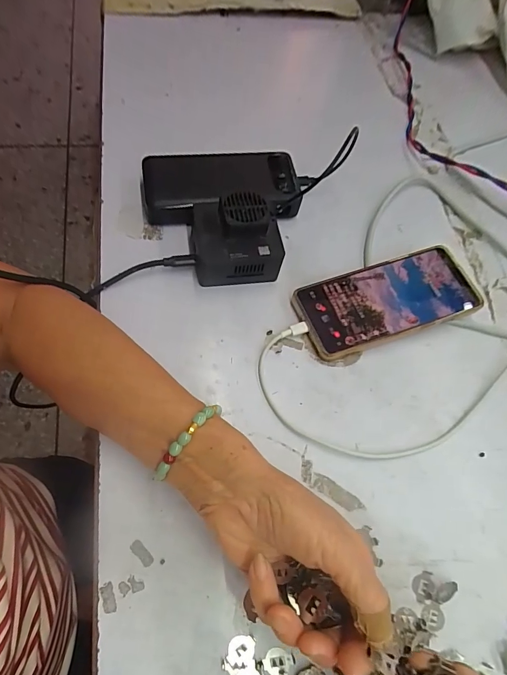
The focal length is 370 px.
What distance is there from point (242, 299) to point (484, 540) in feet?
0.913

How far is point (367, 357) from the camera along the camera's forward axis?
1.134ft

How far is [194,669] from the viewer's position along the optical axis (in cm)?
18.8

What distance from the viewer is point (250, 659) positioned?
197 mm

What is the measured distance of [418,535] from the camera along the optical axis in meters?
0.267

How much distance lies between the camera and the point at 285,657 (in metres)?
0.201

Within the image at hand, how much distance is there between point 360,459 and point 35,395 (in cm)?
110.4

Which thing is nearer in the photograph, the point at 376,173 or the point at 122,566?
the point at 122,566

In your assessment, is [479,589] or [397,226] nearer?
[479,589]

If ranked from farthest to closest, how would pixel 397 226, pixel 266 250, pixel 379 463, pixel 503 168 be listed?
pixel 503 168 > pixel 397 226 > pixel 266 250 > pixel 379 463

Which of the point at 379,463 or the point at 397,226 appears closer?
the point at 379,463

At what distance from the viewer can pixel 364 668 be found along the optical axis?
0.504ft

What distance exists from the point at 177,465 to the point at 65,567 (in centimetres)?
24.7

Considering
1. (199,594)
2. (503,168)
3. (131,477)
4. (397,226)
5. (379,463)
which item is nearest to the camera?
(199,594)

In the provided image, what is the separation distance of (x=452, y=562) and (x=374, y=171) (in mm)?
413

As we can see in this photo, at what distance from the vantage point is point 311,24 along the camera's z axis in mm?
694

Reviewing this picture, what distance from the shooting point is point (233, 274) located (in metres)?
0.357

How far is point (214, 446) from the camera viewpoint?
0.683 ft

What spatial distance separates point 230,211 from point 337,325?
0.137 m

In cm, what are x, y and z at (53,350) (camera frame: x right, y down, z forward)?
(-14.1, 1.2, 24.0)

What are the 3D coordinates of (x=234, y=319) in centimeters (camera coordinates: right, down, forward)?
(-2.2, -0.9, 34.8)

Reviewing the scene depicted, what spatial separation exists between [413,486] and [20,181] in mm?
2046

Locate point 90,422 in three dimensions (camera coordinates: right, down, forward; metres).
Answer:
(-0.119, 0.063, 0.240)
